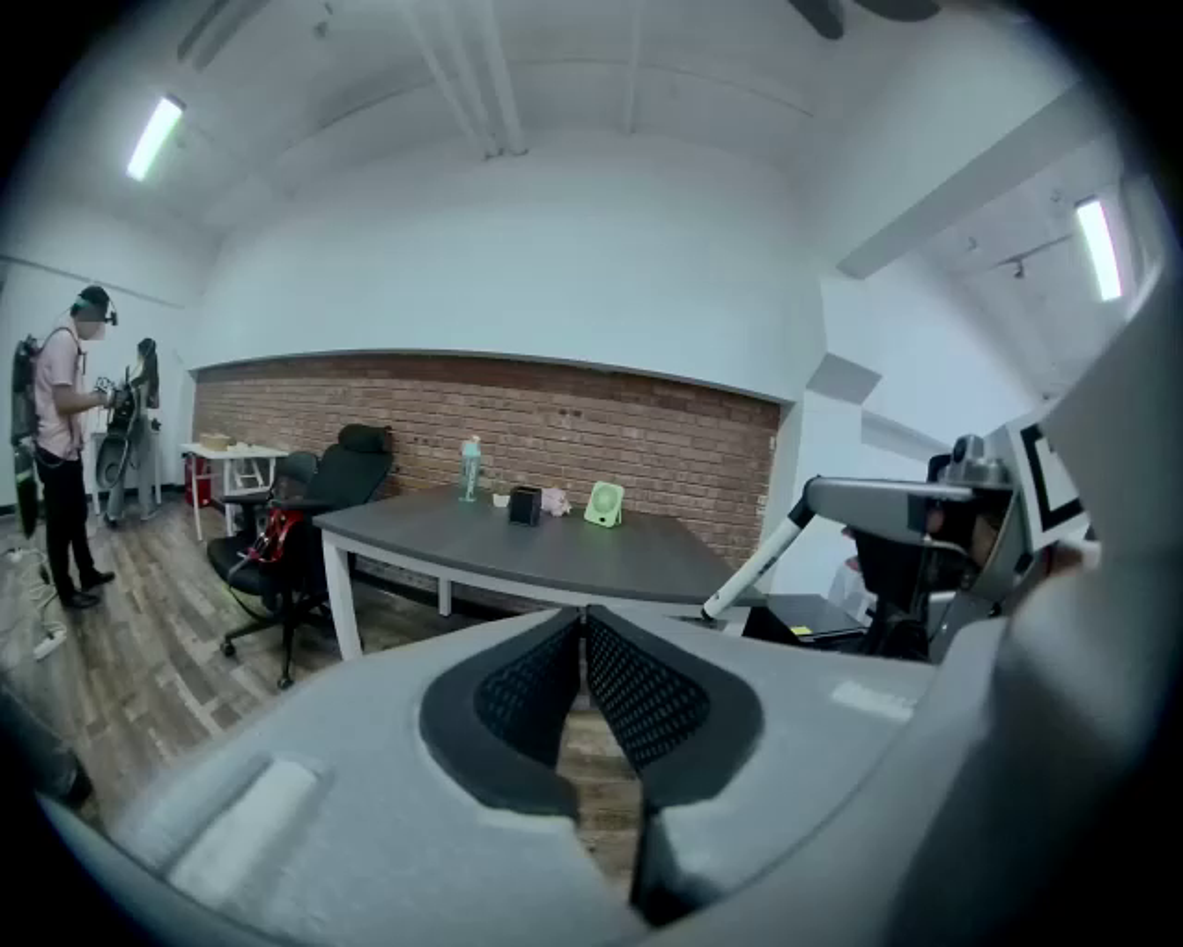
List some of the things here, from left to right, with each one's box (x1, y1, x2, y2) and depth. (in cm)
white table: [316, 486, 763, 660]; 75.9 cm
teal water bottle: [458, 437, 481, 501]; 112.1 cm
green square fan: [584, 481, 625, 527]; 110.1 cm

